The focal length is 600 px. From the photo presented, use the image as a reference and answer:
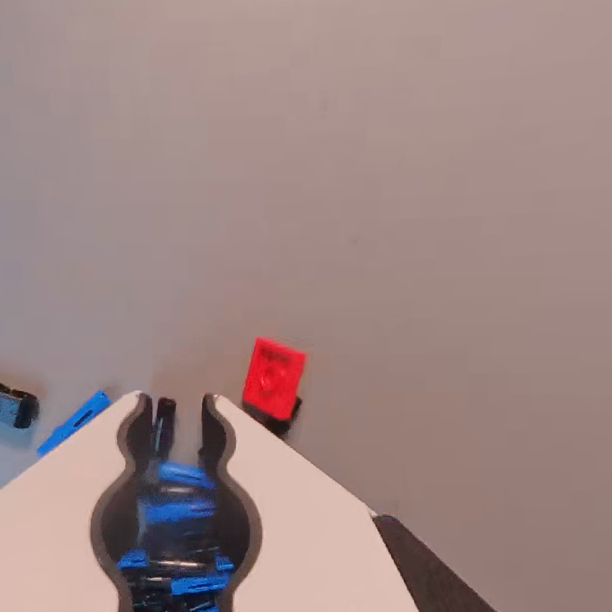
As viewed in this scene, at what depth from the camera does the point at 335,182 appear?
0.154 meters

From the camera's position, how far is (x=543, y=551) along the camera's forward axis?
17.0 cm

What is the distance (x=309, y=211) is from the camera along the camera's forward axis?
0.154 meters

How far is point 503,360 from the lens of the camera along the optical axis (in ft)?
0.537

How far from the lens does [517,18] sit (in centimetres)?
15.7

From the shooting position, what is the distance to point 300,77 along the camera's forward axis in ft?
0.497

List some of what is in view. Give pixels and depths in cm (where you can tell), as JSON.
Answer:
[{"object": "blue pin", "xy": [76, 419]}, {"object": "red plate", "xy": [274, 383], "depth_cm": 15.1}]

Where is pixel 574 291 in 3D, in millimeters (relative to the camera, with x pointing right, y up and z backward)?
(61, 0, -165)

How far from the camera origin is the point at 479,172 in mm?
159

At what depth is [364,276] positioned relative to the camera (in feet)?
0.515

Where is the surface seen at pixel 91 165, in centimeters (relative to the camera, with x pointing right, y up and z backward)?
(-5.1, 3.1, -14.5)
